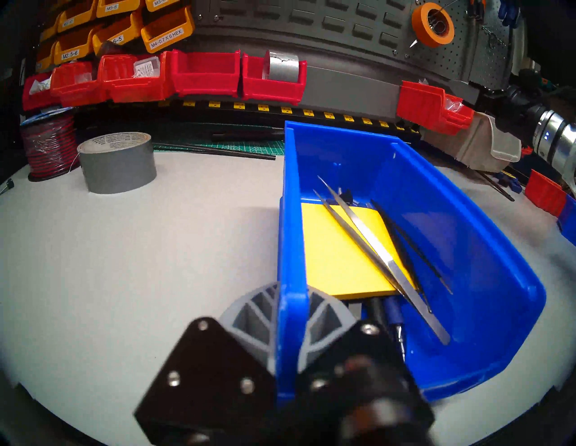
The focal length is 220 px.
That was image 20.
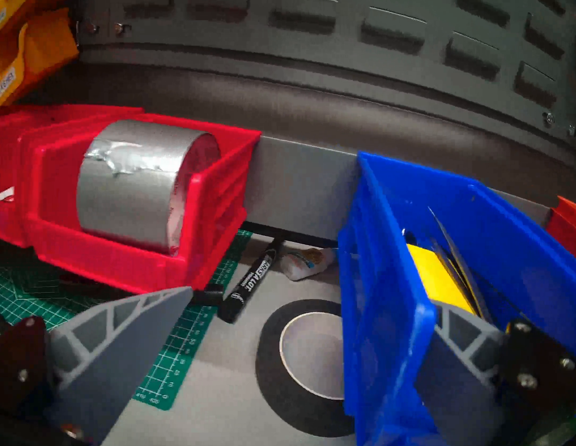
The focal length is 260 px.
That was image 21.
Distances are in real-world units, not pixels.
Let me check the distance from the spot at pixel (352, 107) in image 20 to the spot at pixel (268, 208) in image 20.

0.417 m

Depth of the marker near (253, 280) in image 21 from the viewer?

0.264 m

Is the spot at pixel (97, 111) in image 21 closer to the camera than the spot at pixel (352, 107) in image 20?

yes

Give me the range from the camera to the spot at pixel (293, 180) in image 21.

0.225 m

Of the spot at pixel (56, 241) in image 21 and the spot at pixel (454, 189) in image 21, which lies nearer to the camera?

the spot at pixel (56, 241) in image 21

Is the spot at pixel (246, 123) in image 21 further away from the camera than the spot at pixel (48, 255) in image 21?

yes

